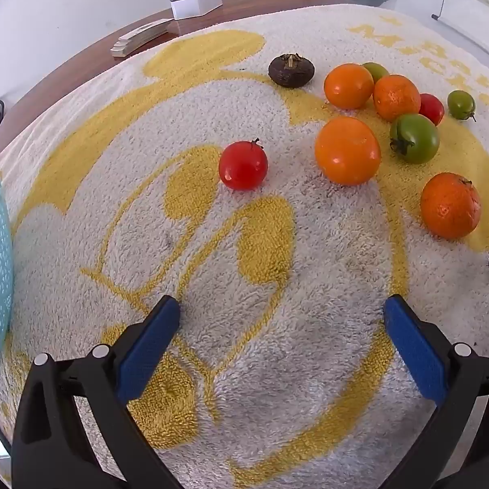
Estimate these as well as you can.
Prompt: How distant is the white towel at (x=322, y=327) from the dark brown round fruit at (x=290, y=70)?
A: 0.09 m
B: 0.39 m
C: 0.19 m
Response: C

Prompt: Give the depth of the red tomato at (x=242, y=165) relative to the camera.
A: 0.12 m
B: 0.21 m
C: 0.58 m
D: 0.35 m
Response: A

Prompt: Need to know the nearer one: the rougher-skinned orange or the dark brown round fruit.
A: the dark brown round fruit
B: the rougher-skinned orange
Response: B

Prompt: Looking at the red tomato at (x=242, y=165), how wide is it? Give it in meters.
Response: 0.03 m

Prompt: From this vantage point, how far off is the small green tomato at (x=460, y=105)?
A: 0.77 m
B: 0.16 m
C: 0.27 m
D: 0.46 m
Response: B

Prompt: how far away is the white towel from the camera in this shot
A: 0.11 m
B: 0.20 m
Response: A

